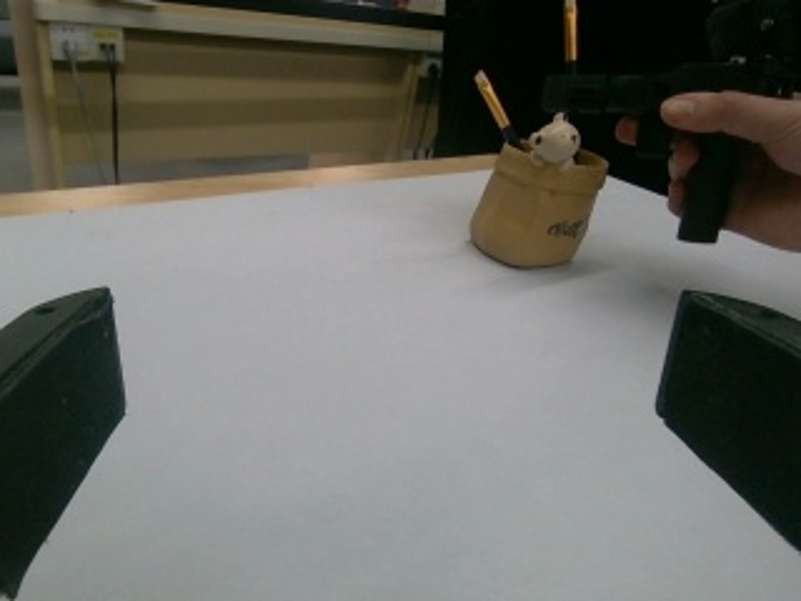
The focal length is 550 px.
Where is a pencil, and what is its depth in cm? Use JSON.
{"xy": [486, 88], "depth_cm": 37.8}
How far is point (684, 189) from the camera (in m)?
0.358
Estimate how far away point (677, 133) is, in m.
0.349
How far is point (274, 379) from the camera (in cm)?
25.2
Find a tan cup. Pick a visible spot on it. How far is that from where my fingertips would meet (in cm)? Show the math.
Where the fingertips would meet: at (380, 310), depth ≈ 11.2 cm
Tan cup: at (536, 201), depth ≈ 37.0 cm
Ahead = object depth − fingertip depth = 37.0 − 11.2 = 25.8 cm
Right of the fingertips ≈ 13.0 cm
Down from the fingertips ≈ -6.9 cm
Distance = √(ahead² + right² + down²) = √(25.8² + 13.0² + (-6.9)²) = 29.7 cm
